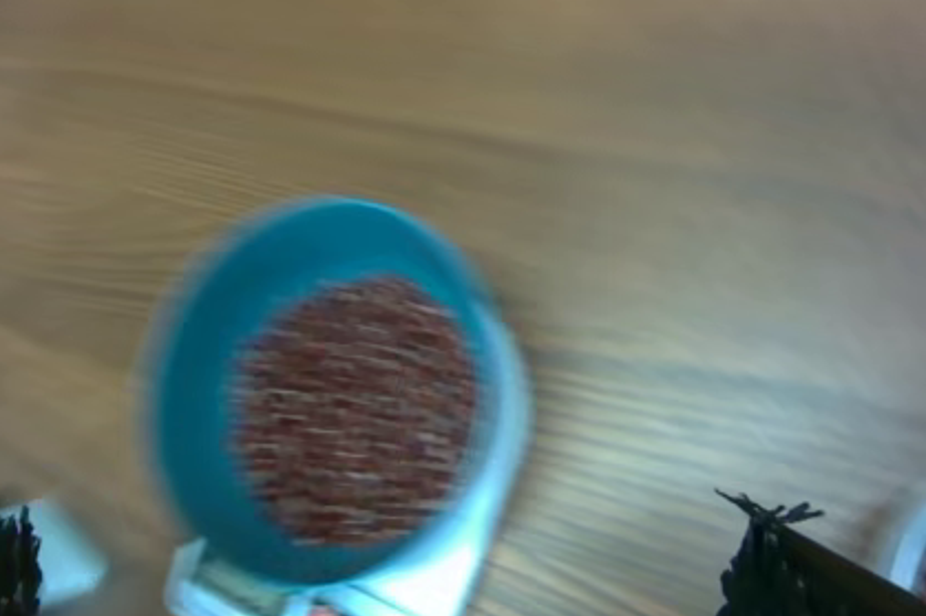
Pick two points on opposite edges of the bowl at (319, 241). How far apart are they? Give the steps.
Real span ≈ 16.2 cm
Opposite edges: (176, 298), (467, 482)
Span in the image = √((467 - 176)² + (482 - 298)²) = 344 px
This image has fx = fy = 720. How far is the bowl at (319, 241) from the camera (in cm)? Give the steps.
Depth = focal length · real span / span in the image = 720 · 16.2 / 344 = 33.9 cm
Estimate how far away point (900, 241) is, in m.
0.333
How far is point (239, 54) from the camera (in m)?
0.517
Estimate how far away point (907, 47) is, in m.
0.356
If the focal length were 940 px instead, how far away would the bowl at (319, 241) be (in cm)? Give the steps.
Depth = focal length · real span / span in the image = 940 · 16.2 / 344 = 44.3 cm
